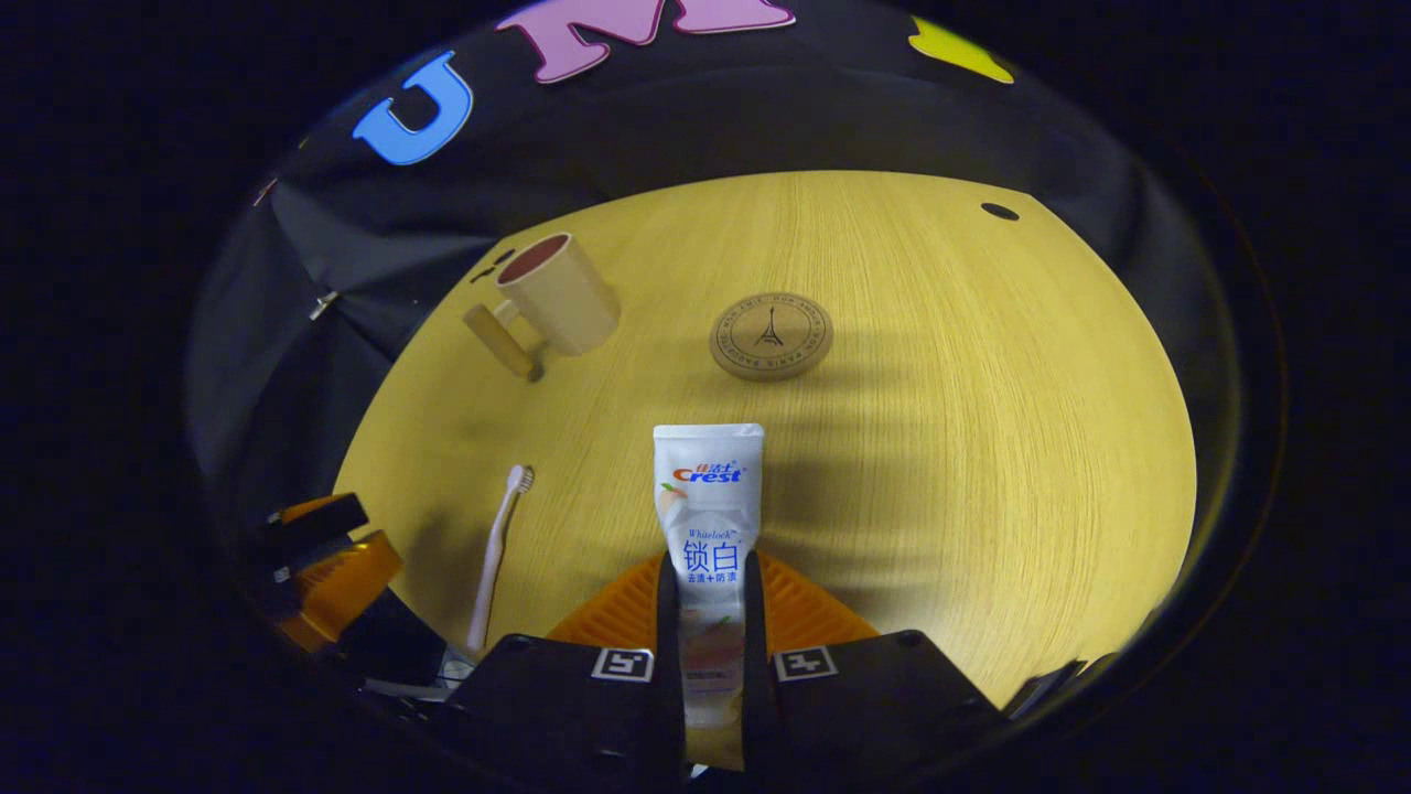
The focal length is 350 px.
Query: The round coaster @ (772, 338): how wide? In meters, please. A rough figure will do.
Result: 0.10 m
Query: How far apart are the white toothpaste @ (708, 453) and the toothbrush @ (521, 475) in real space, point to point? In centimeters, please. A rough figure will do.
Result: 18 cm
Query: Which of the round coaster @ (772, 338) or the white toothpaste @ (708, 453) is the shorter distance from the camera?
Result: The white toothpaste
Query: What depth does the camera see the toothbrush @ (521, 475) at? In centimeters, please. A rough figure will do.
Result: 25 cm
